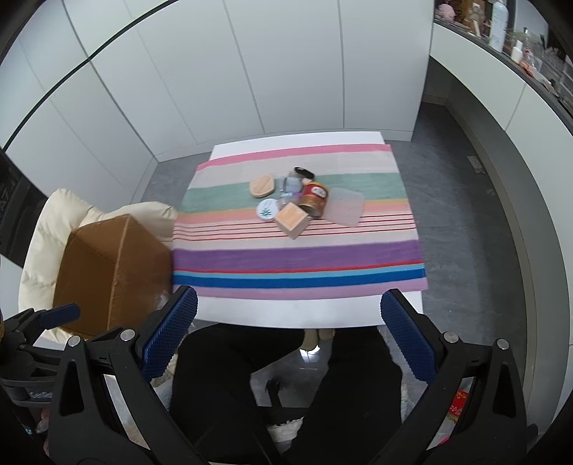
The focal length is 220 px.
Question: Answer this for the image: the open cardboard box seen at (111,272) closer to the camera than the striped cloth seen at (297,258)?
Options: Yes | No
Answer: No

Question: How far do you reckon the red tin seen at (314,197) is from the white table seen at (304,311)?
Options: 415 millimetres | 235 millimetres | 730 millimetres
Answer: 235 millimetres

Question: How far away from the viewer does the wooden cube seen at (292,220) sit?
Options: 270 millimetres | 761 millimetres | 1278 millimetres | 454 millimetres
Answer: 454 millimetres

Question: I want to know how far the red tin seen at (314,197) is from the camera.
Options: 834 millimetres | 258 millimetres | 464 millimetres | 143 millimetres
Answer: 464 millimetres

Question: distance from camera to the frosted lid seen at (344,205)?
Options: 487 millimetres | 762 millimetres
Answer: 487 millimetres

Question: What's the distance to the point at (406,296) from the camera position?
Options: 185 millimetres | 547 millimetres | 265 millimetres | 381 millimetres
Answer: 381 millimetres

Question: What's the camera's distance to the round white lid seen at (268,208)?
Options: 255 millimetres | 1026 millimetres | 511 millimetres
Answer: 511 millimetres

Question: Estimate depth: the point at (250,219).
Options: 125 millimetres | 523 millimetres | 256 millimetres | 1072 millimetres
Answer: 523 millimetres

